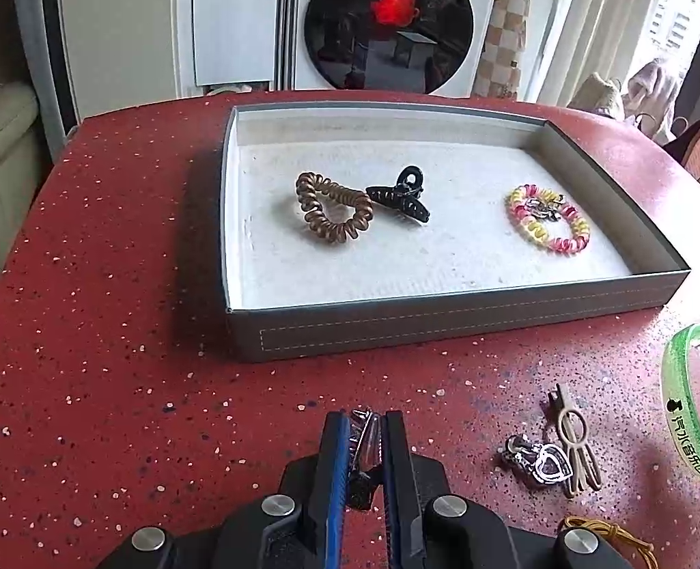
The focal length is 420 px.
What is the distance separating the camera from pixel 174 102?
39.1 centimetres

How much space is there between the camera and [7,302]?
0.647 feet

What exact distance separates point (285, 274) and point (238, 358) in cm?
5.7

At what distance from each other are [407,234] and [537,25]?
148.2 centimetres

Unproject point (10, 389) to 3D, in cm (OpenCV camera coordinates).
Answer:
(-17.7, 5.0, 16.1)

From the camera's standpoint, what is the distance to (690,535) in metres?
0.130

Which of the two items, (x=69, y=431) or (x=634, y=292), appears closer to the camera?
(x=69, y=431)

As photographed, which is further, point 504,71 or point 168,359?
point 504,71

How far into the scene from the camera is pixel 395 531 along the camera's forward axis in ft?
0.225

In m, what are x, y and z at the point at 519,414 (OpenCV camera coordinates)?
(0.079, 0.060, 0.179)

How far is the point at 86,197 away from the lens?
0.899 ft

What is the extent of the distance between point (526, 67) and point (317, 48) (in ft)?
2.580

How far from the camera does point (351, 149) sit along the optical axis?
329 mm

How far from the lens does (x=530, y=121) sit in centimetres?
35.6

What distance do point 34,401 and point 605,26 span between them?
4.562 ft

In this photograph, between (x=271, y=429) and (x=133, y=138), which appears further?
(x=133, y=138)

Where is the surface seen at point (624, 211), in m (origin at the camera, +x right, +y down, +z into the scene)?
(0.216, -0.062, 0.280)

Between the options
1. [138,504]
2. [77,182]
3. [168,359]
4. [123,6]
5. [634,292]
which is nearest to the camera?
[138,504]

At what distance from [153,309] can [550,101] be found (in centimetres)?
134.4

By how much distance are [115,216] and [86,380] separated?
0.429ft

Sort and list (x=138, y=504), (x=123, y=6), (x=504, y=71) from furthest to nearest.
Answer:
(x=504, y=71)
(x=123, y=6)
(x=138, y=504)

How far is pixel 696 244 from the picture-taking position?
313mm

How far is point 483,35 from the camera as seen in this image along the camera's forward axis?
1102mm
